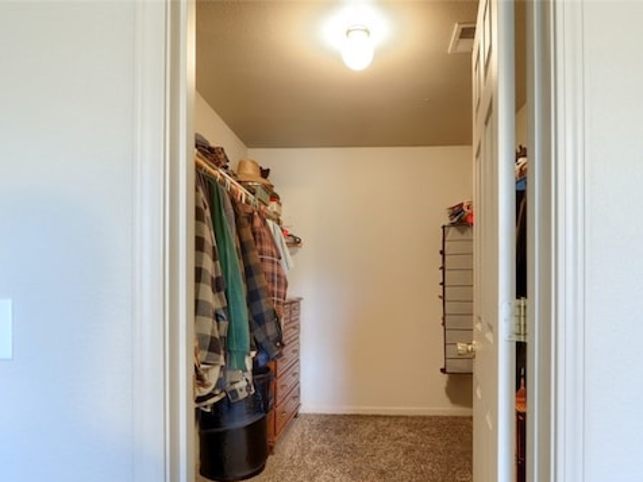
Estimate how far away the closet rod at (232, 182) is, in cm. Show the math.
Edges: (194, 156), (262, 209)
Real span ≈ 43.3 cm
Span in pixels = √((262 - 194)² + (209 - 156)²) = 86 px
Focal length ≈ 390 px
Depth = focal length × real span / span in pixels = 390 × 43.3 / 86 = 196.4 cm
